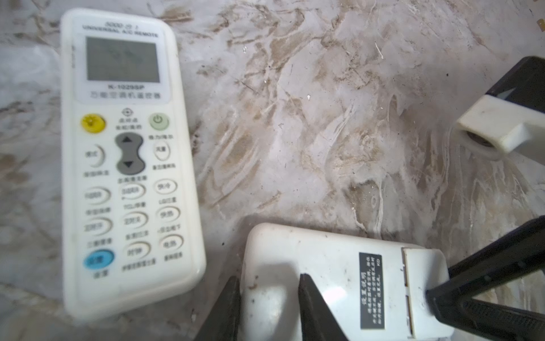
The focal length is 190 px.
If you cropped rows off the top of the photo one at a time, which of the green button at <157, 118> or the face-up white plastic remote would disappear first?
The green button
Reading the image line by line, starting at the top like a page of text, which of the green button at <157, 118> or the face-up white plastic remote comes later?
The face-up white plastic remote
Should the camera swing right or left to bring the face-up white plastic remote toward the centre of the view?
Left
